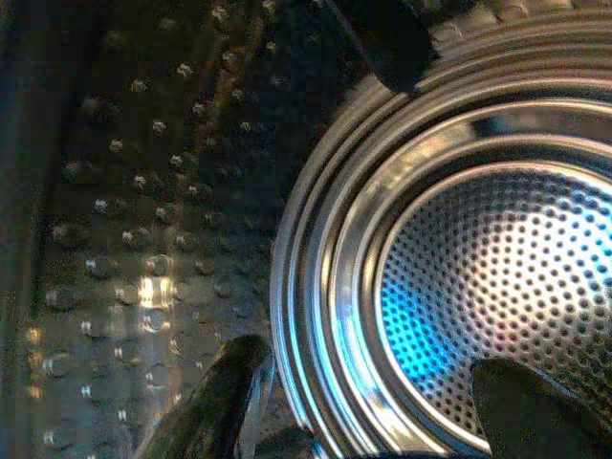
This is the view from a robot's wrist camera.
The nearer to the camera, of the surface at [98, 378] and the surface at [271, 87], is the surface at [98, 378].
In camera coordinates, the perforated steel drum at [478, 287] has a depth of 46.6 cm.
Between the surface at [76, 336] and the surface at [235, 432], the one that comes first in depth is the surface at [235, 432].
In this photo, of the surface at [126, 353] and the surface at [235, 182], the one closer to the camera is the surface at [126, 353].
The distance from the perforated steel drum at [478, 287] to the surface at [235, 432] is 45.7 cm.
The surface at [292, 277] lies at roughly 52.9 cm from the camera.
